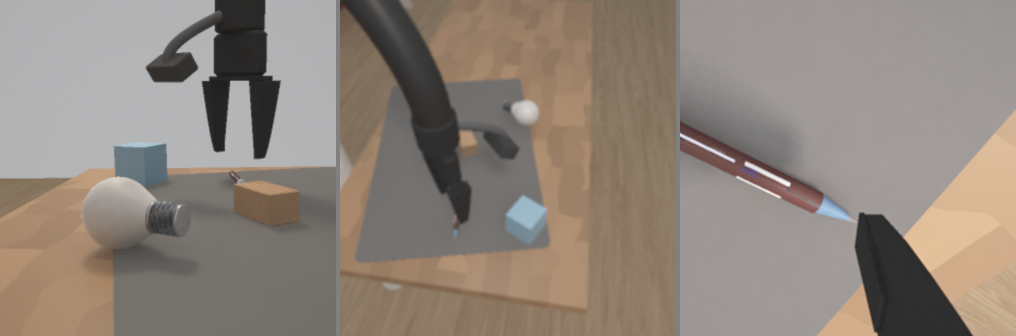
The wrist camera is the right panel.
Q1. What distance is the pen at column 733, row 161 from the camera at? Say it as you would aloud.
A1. fifteen centimetres

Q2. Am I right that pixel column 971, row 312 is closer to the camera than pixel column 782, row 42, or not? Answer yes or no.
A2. no

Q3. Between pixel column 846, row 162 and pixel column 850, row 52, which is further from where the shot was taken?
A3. pixel column 846, row 162

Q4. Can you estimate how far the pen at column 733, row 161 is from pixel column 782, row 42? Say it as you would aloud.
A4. four centimetres

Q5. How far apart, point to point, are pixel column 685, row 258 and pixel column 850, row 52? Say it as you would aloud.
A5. eleven centimetres

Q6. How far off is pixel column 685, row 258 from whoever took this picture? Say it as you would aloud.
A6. eighteen centimetres

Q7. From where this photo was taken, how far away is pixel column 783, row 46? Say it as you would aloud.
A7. fourteen centimetres

